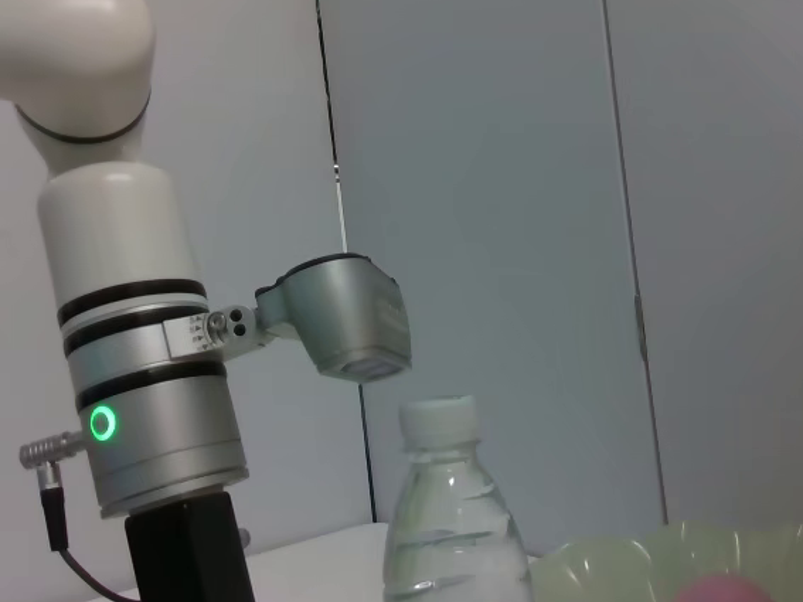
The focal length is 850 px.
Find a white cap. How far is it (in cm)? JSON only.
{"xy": [445, 422], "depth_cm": 33.7}
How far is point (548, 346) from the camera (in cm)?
70.2
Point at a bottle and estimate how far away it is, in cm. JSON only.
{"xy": [455, 557], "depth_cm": 33.0}
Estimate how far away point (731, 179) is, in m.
0.559
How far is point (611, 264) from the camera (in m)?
0.642
